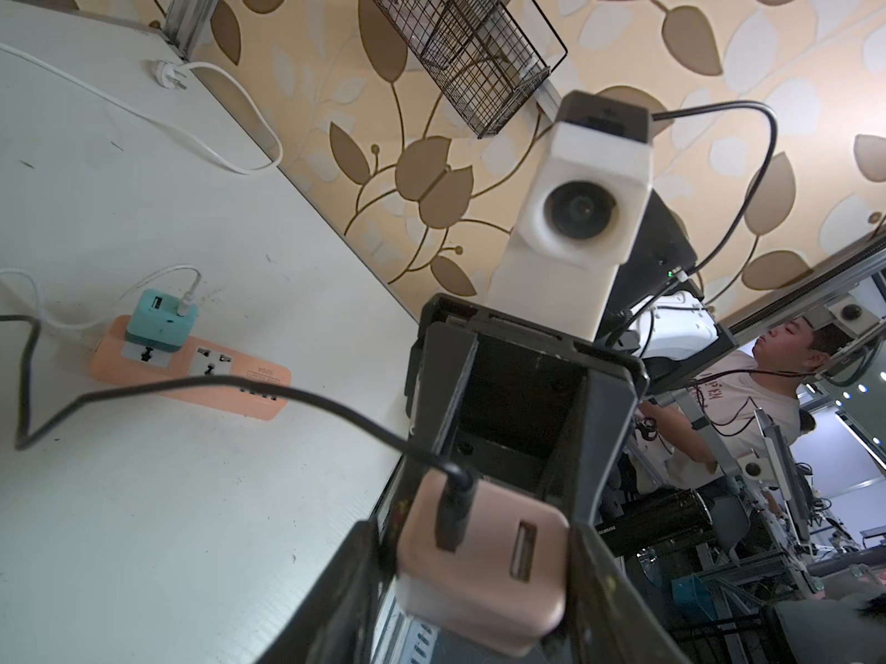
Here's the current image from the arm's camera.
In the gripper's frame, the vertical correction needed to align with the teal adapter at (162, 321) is 5 centimetres down.
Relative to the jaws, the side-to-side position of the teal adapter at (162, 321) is 27 centimetres to the left.
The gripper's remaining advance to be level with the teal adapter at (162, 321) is 22 centimetres.
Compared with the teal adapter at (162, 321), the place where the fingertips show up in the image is lower.
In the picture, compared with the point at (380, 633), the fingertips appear higher.
